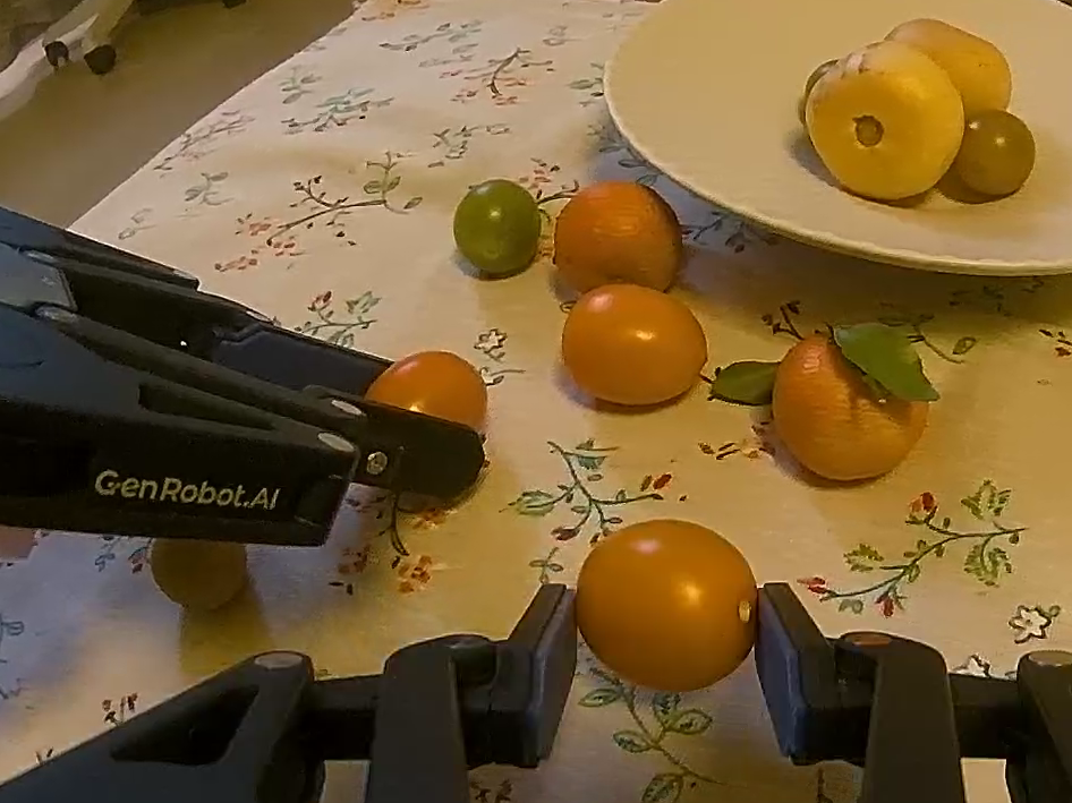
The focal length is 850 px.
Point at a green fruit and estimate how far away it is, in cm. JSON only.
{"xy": [498, 221], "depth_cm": 25.6}
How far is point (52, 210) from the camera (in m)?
1.034
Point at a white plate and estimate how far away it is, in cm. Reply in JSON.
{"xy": [705, 83], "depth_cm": 28.9}
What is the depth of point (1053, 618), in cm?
17.1
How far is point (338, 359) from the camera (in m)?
0.204
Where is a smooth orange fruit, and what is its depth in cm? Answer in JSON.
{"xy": [668, 594], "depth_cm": 13.3}
